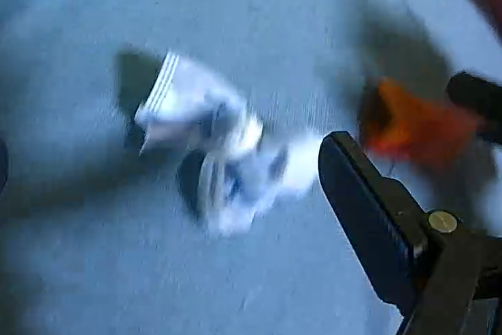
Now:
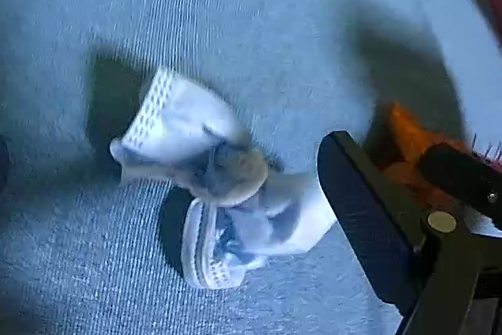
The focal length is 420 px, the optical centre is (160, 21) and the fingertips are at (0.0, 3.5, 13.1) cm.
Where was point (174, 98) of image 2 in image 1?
[181, 74]
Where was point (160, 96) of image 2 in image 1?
[169, 73]
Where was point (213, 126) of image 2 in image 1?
[213, 93]
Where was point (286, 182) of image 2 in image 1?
[280, 136]
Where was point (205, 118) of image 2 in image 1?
[206, 87]
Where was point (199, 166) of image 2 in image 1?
[204, 126]
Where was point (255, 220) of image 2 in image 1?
[255, 168]
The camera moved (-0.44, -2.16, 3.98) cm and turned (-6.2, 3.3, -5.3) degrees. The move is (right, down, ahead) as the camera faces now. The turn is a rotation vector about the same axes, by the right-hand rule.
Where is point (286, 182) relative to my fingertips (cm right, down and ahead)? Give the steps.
Same point in image 1: (280, 136)
Lens distortion: too large to triangulate
Estimated depth ≈ 11.8 cm
Right of the camera ≈ 3.9 cm
Down from the camera ≈ 4.9 cm
From the fingertips = (right, down, depth) - fingertips = (3.9, 4.9, 11.8) - (0.0, 3.5, 13.1) = (3.9, 1.4, -1.3) cm
Is that point where the fingertips would close? maybe
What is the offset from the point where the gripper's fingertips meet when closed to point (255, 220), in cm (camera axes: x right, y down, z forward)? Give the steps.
Same point in image 1: (255, 168)
Lens distortion: too large to triangulate
Estimated depth ≈ 11.1 cm
Right of the camera ≈ 2.8 cm
Down from the camera ≈ 5.8 cm
From the fingertips = (right, down, depth) - fingertips = (2.8, 5.8, 11.1) - (0.0, 3.5, 13.1) = (2.8, 2.3, -2.0) cm
Is that point where the fingertips would close? maybe
